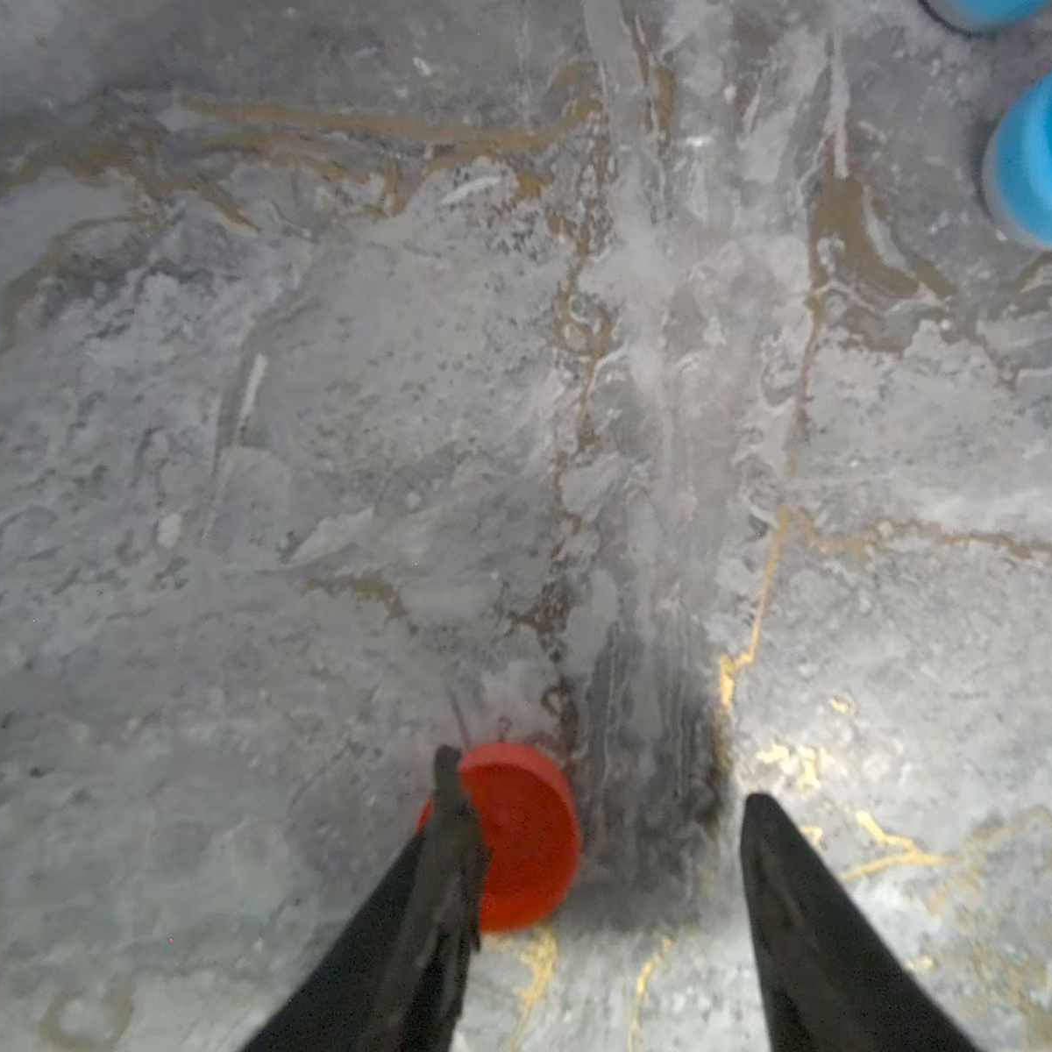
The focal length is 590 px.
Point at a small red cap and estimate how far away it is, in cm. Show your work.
Location: (522, 834)
Opposite edges: (483, 840), (579, 826)
Size in pixels = √((579 − 483)² + (840 − 826)²) = 97 px
Physical size ≈ 1.6 cm
Depth = focal length × physical size / size in pixels = 590 × 1.6 / 97 = 9.7 cm
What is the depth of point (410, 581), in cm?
9.9
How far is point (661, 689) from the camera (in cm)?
10.2
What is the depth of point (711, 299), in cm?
9.9
